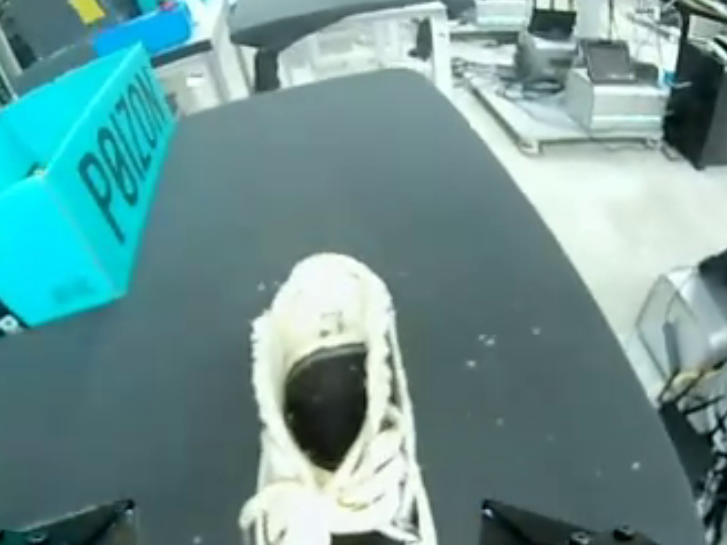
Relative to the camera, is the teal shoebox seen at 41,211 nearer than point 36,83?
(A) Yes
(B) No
A
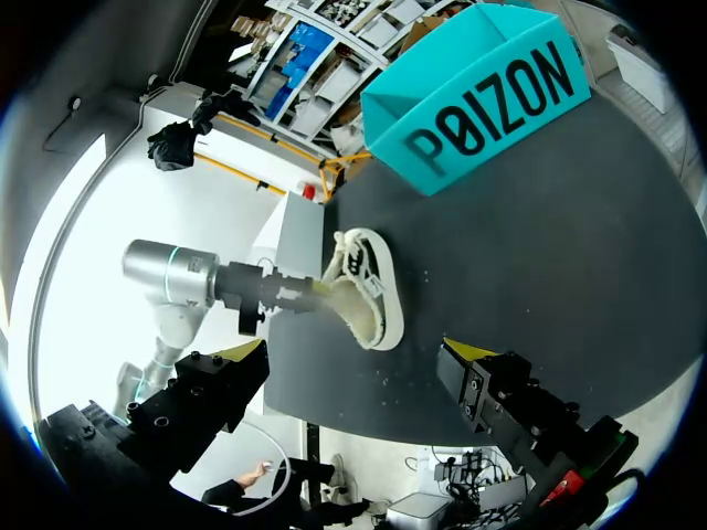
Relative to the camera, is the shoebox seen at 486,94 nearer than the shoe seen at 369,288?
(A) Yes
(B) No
A
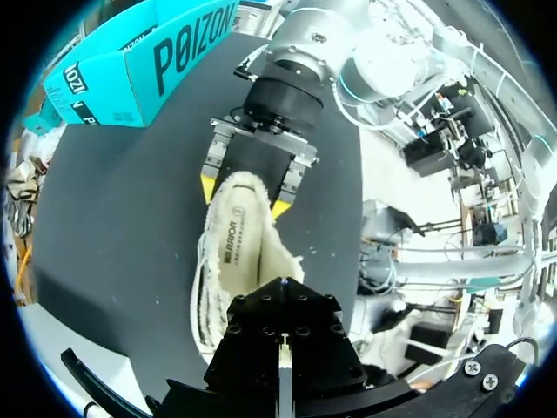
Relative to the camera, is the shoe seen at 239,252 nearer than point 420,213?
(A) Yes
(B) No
A
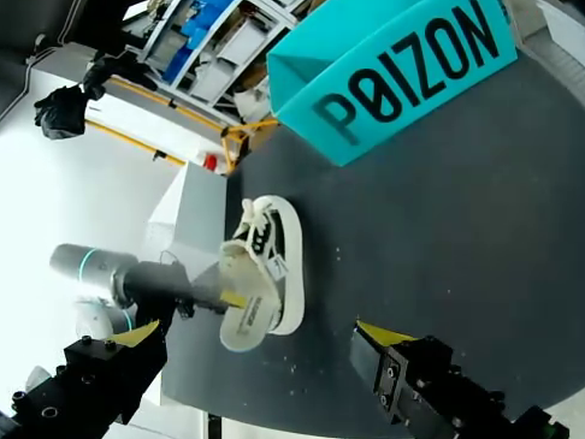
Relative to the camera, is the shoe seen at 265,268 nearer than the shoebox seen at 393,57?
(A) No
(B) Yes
A
